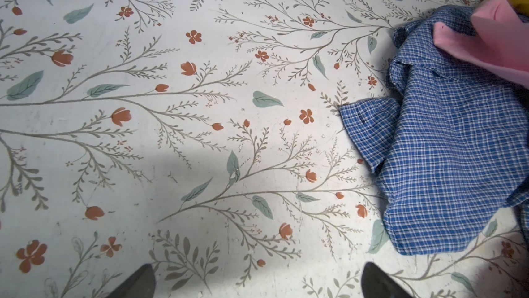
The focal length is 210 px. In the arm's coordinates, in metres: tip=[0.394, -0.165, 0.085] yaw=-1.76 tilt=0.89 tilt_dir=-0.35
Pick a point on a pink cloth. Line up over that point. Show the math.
Pink cloth: at (501, 46)
Where the gripper would land: (237, 266)
Offset right in the picture ≈ 0.278 m
Offset up in the picture ≈ 0.200 m
Picture right, in the arm's axes = (cos(yaw), sin(yaw)) = (cos(-1.76), sin(-1.76)) = (-0.188, -0.982)
Picture up, in the arm's axes = (-sin(yaw), cos(yaw)) = (0.982, -0.188)
Move = offset right × picture right + offset up × picture up = 0.278 × (-0.188, -0.982) + 0.200 × (0.982, -0.188) = (0.144, -0.311) m
Goal = tip + move = (0.394, -0.165) + (0.144, -0.311) = (0.538, -0.476) m
Length of the move = √(0.144² + (-0.311)²) = 0.343 m
Lined up before the move (within 0.02 m)? 0.343 ≥ 0.02, so no
